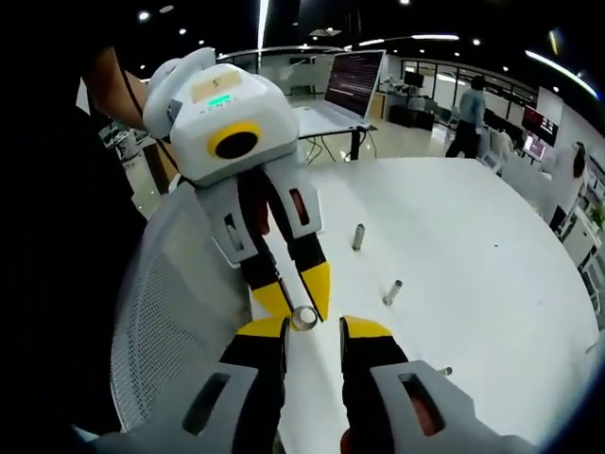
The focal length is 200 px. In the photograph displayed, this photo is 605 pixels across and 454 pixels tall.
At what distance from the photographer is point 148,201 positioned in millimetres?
1945

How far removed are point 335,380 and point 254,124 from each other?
284mm

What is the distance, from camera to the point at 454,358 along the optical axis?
0.661 feet

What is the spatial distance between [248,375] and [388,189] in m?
0.557

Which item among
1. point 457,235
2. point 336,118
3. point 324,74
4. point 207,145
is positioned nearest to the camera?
point 207,145

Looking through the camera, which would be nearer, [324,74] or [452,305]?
[452,305]

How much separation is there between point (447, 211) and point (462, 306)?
29.0 cm

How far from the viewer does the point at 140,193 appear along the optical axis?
2.147 metres

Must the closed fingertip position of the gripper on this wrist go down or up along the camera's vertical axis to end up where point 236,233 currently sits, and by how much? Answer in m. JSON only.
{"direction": "up", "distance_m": 0.060}

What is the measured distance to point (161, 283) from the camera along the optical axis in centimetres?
20.4

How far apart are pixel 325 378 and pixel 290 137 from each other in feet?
0.892

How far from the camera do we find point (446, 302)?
0.276 m

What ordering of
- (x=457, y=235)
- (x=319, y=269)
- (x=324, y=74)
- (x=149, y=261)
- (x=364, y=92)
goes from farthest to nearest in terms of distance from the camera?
(x=324, y=74), (x=364, y=92), (x=457, y=235), (x=149, y=261), (x=319, y=269)

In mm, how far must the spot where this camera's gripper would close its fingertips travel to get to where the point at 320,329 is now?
162

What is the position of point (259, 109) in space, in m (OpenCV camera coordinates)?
(-0.022, -0.054, 0.075)

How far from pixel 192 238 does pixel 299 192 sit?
0.778ft

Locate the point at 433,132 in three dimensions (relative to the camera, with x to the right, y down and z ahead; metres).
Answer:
(3.118, -2.489, 3.922)

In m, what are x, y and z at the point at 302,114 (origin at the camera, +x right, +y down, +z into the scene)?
(-0.028, -0.409, 0.620)

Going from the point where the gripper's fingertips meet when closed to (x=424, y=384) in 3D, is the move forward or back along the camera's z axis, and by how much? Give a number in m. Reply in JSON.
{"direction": "back", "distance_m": 0.083}

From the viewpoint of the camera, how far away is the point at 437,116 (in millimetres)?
3868

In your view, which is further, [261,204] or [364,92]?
[364,92]

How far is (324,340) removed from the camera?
253 mm

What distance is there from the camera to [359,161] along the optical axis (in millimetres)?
660

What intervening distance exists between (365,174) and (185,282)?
1.812ft

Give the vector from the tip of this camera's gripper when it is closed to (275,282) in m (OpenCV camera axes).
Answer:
(-0.028, -0.026, 0.010)

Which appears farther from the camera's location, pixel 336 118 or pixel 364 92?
pixel 336 118

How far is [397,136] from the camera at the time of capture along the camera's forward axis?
130.46 inches
